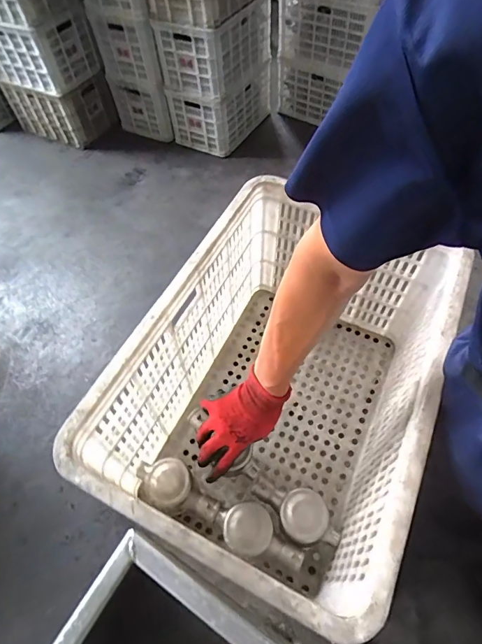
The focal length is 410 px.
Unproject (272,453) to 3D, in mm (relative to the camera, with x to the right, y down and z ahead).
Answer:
(58, 243, 768)

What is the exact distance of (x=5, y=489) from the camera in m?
1.326

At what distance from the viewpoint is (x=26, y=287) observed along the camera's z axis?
172.1cm

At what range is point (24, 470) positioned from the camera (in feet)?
4.462

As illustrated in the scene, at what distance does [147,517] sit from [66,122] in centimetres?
209.5

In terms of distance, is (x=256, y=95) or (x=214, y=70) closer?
(x=214, y=70)

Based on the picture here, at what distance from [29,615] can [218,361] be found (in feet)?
3.118

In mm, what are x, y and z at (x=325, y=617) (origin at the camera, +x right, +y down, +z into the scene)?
(74, 258, 371)

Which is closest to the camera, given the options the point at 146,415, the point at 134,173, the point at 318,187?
the point at 318,187

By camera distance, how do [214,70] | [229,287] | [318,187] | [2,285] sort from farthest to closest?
[214,70]
[2,285]
[229,287]
[318,187]

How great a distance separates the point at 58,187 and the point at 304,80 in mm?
1503

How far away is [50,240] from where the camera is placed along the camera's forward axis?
72.56 inches

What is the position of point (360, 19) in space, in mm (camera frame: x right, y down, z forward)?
(598, -1521, 1972)

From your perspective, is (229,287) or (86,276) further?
(86,276)

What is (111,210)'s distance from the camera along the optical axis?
1975 millimetres

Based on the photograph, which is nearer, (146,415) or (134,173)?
(146,415)

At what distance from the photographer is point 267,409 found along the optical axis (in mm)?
613

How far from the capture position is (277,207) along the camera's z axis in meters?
0.739

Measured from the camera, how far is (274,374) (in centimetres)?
54.7

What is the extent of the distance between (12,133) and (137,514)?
7.558 feet

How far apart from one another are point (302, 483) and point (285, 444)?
0.074 m

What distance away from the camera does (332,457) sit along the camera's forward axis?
0.760 m

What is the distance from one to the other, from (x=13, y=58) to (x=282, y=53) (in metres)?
1.491
